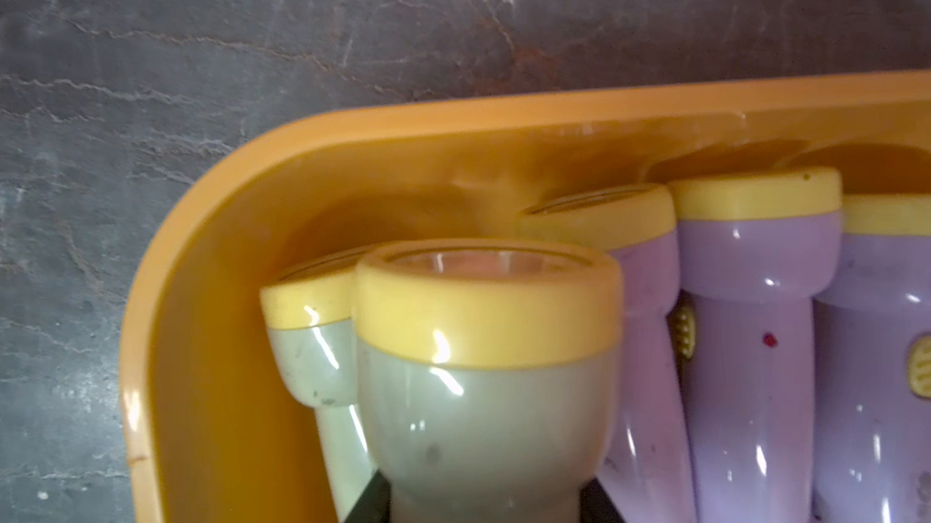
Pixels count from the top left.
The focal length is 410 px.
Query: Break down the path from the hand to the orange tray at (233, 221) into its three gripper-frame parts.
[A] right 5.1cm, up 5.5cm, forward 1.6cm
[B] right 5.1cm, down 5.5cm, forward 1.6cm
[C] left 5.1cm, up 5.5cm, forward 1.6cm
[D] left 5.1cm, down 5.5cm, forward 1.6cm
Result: C
